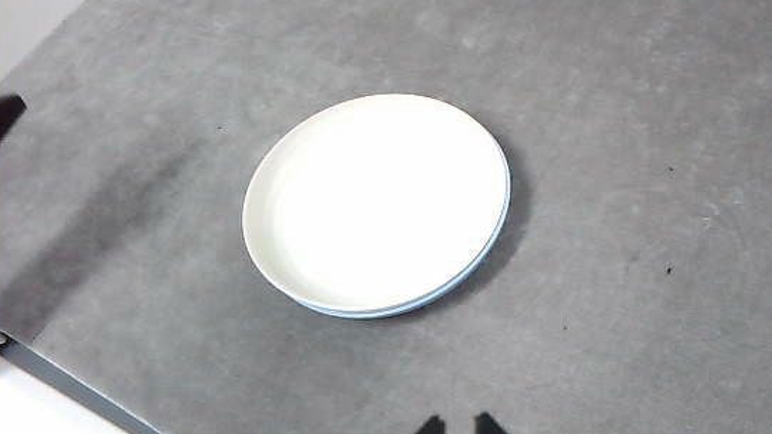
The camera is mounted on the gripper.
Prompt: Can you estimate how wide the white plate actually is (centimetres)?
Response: roughly 19.6 centimeters

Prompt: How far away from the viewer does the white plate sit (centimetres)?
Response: roughly 51.0 centimeters

